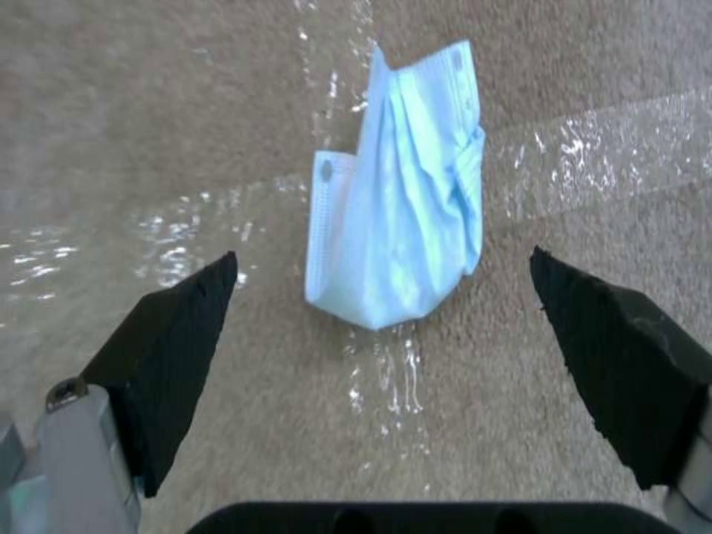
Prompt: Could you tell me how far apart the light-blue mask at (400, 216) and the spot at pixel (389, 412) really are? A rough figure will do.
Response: 4 in

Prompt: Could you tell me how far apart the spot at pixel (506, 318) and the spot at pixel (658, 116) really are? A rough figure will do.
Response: 5 in

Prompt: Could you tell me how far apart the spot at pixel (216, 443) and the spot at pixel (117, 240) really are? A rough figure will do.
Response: 4 in

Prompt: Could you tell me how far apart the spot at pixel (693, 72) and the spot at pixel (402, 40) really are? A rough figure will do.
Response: 7 in

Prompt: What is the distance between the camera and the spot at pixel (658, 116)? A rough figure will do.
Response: 9 in

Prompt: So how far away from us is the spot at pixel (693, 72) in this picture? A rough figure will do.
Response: 9 in

